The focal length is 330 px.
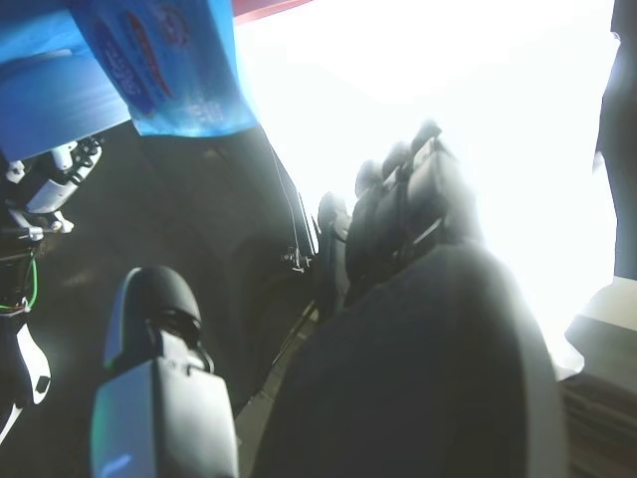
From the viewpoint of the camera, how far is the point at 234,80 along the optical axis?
13.5 cm
